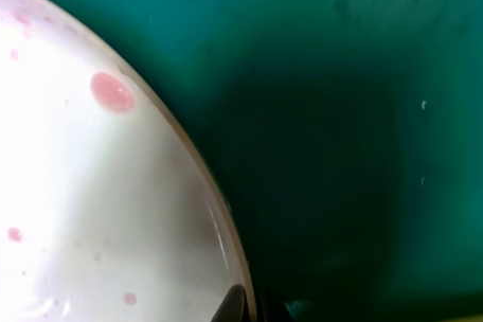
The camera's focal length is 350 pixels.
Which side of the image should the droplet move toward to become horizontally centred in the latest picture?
right

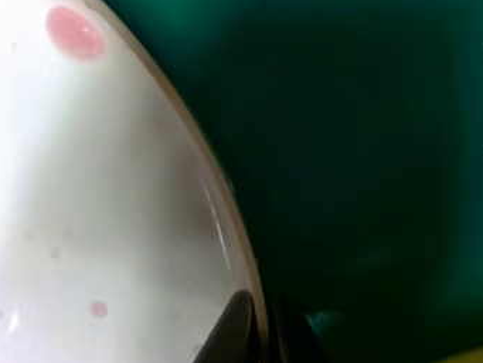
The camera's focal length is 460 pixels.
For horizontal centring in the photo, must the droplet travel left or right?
right

